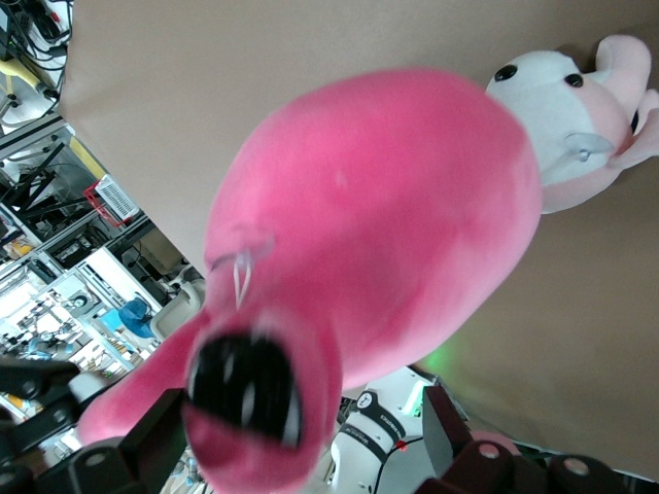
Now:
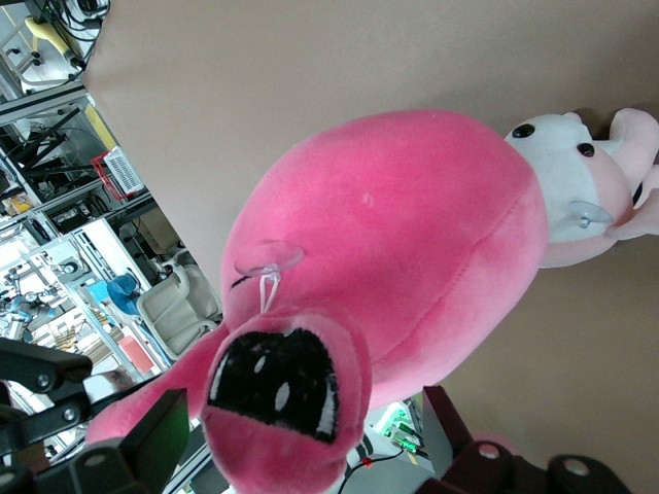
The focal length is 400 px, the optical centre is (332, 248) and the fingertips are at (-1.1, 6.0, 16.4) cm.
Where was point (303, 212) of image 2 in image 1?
[274, 194]
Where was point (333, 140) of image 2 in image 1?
[305, 110]
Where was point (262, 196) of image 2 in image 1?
[233, 177]
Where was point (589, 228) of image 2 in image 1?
[590, 161]
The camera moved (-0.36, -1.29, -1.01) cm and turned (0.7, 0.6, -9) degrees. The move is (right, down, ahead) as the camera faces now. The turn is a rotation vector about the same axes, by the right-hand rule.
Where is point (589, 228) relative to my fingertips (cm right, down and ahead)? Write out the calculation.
Match in image 1: (590, 161)
Lens distortion: small
With the camera's turn undone = (590, 161) rotated by (-0.7, -0.6, 9) degrees = (594, 207)
Parallax in y = 207 - 228 = -21 px
Pixels from centre = 207 - 248 = -41 px
Depth = (focal length * move down - pixels from centre * move ahead) / parallax = (400 * (-1.29) - (-41) * (-1.01)) / (-21) = (-516 - 41.41) / (-21) = -557.41 / (-21) = 26.5 cm
Right of the camera ≈ 17.3 cm
Down from the camera ≈ -1.3 cm
Offset = (right, down, depth) - fingertips = (17.3, -1.3, 26.5) - (-1.1, 6.0, 16.4) = (18.4, -7.3, 10.1) cm
Between the fingers? no
